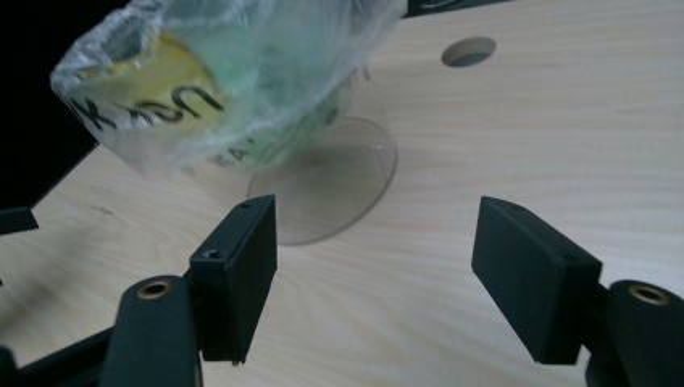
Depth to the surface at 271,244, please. I'd say 99 millimeters.
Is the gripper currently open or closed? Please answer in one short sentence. The gripper is open.
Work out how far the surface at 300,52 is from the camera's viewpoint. It's 177 millimeters away.
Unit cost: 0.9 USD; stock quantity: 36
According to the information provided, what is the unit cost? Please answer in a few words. 0.9 USD
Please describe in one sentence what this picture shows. Two black gripper fingers are positioned above a pale wood-grain surface, near a crinkled translucent plastic package with green and yellow colouring and a clear, round-edged object beneath it.
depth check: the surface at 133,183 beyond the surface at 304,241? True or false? true
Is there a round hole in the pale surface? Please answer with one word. Yes
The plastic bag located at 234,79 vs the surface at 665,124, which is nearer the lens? Closer: the plastic bag located at 234,79
